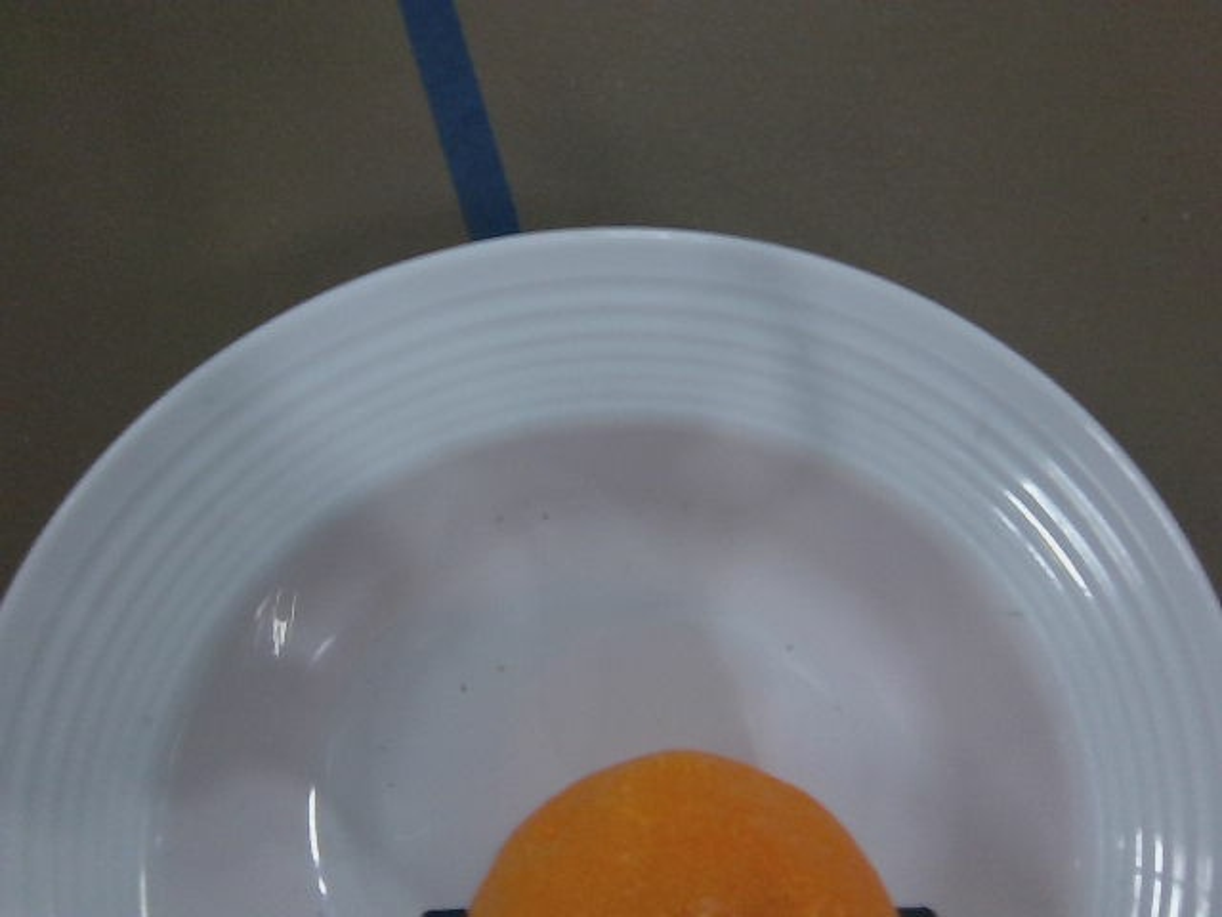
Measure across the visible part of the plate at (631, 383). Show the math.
Physical span: about 19.0 cm
Opposite edges: (20, 573), (1201, 573)
Apparent span = 1201 - 20 = 1181 px
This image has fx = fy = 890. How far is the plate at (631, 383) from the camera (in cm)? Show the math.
Distance from the camera = focal length * physical span / apparent span = 890 * 19.0 / 1181 = 14.3 cm
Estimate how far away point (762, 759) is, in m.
0.17
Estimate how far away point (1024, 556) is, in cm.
15.3
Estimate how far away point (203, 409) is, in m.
0.14
